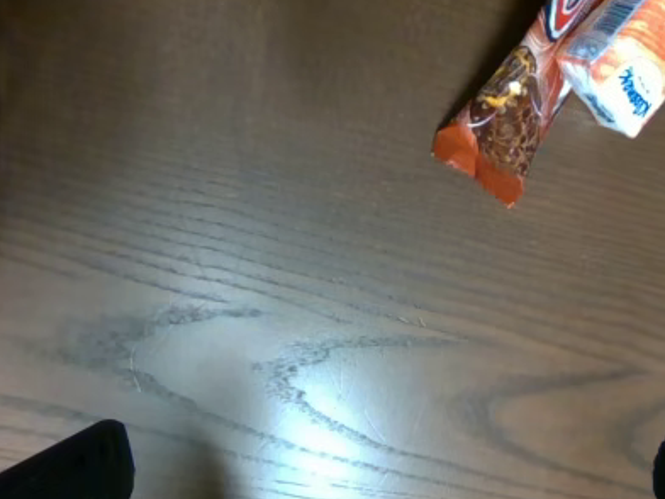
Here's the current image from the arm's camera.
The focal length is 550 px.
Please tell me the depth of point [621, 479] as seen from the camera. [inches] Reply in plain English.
I'd say 12.8 in.
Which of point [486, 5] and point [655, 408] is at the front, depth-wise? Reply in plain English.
Point [486, 5], by the look of it.
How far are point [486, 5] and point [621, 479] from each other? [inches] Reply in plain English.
The distance is about 11.4 in.
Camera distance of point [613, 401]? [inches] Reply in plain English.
The depth is 12.3 in.
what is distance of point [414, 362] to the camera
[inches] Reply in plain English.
I'd estimate 11.8 in.
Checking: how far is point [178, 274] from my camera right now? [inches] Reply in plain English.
Somewhere near 11.2 in.
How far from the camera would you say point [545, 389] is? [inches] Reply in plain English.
I'd say 12.1 in.
